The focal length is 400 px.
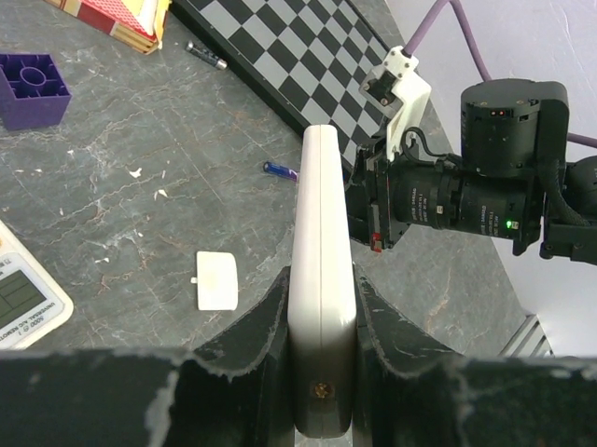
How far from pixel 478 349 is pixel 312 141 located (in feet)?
1.677

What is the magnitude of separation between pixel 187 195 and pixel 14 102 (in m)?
0.133

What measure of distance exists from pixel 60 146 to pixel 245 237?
15.9 centimetres

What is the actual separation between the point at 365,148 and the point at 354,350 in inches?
11.14

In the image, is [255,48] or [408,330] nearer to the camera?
[408,330]

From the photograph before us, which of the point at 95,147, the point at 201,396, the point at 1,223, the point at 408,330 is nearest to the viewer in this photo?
the point at 201,396

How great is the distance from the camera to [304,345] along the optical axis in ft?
0.259

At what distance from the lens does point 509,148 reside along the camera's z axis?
26.3 centimetres

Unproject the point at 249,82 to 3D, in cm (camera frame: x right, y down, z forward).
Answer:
(-5.2, -15.3, 44.1)

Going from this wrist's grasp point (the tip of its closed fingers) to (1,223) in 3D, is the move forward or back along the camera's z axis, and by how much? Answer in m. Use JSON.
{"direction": "forward", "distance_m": 0.096}

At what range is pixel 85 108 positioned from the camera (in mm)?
324

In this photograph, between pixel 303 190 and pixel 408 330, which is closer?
pixel 408 330

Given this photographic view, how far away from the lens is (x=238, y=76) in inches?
17.38

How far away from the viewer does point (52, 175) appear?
292 mm

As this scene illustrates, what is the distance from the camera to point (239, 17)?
44.5 cm

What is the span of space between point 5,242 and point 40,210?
4.2 centimetres

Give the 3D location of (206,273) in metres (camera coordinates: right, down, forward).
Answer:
(-0.074, 0.041, 0.336)

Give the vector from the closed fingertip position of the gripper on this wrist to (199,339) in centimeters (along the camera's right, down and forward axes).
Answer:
(-8.5, 7.0, 16.7)

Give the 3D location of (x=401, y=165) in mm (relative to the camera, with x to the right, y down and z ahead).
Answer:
(88, -50, 338)

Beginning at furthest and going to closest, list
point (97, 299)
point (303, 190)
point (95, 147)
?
1. point (95, 147)
2. point (97, 299)
3. point (303, 190)

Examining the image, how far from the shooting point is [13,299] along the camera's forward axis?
0.236m

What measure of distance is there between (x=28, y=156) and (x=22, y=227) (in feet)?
0.169

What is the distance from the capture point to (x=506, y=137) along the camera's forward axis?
0.852 feet

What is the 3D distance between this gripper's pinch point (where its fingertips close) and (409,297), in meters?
0.383

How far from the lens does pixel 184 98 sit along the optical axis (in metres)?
0.388

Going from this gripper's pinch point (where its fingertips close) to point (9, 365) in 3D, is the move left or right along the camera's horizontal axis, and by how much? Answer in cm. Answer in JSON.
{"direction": "left", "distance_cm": 3.4}
